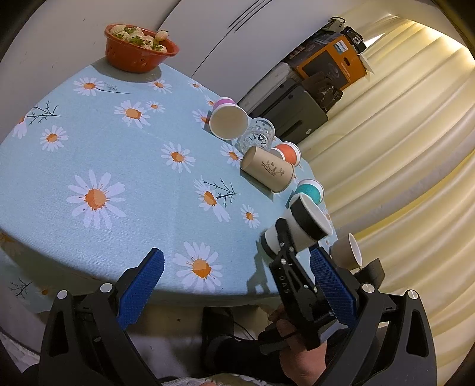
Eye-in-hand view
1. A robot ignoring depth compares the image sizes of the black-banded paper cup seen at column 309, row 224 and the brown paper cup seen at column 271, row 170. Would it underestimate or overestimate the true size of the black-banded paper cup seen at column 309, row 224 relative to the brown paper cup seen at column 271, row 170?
overestimate
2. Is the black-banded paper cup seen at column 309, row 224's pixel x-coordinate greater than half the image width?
yes
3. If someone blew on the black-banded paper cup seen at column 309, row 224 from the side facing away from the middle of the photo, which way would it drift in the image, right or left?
left
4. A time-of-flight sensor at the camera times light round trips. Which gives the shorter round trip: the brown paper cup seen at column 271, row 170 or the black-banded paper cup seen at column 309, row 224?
the black-banded paper cup
